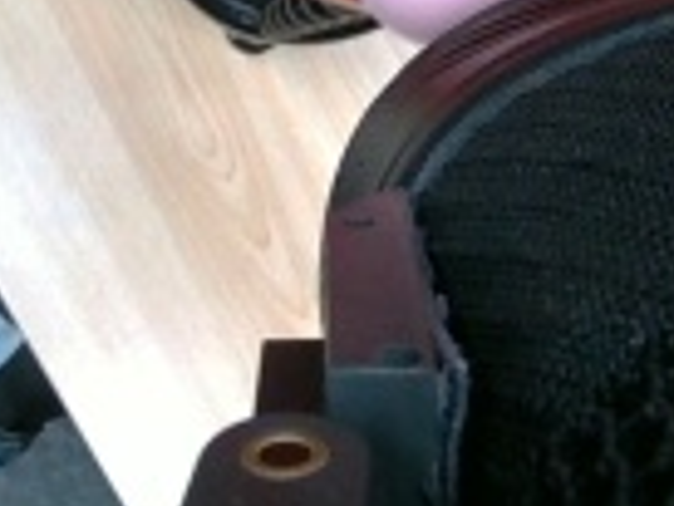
depth of the surface at x=174, y=144
Approx. 50.3 cm.
How far apart, point to point, are the surface at x=95, y=336 and the surface at x=154, y=454?
Approx. 6.6 cm.
How far are the surface at x=243, y=243 and the surface at x=17, y=326 from each other?
Approx. 13.7 cm.
Between the surface at x=2, y=415 and the surface at x=174, y=144, what's the distance?
Approx. 19.3 cm.
